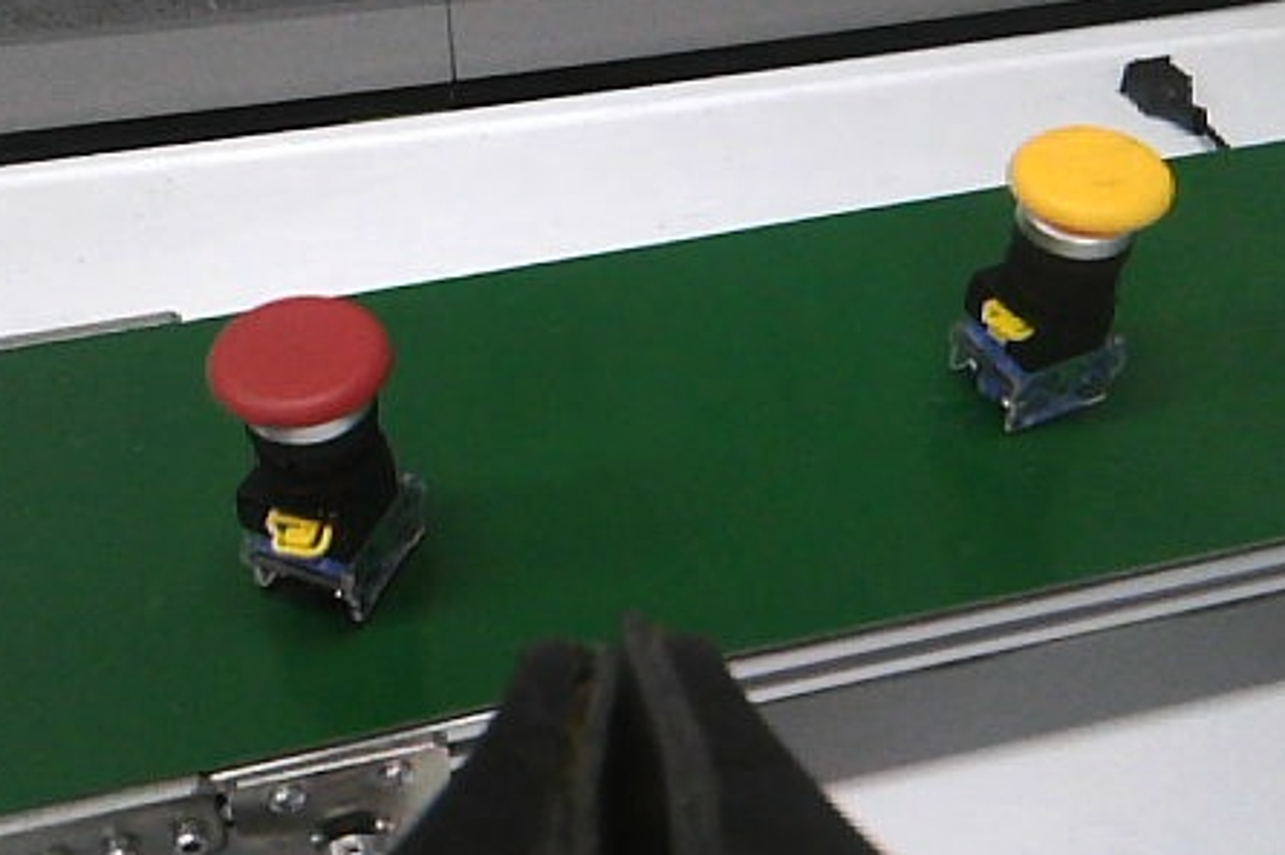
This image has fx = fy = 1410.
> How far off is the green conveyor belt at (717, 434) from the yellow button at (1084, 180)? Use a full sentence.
As the crow flies, the yellow button at (1084, 180) to the green conveyor belt at (717, 434) is 11.3 centimeters.
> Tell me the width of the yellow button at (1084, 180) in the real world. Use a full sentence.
The estimated width of the yellow button at (1084, 180) is 3.6 centimeters.
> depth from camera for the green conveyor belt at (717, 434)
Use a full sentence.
Looking through the camera, the green conveyor belt at (717, 434) is about 38.1 centimeters away.
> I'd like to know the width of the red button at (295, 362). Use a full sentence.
The red button at (295, 362) measures 3.8 centimeters across.
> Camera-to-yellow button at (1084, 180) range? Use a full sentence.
Along the camera's viewing axis, the yellow button at (1084, 180) is 33.0 centimeters out.
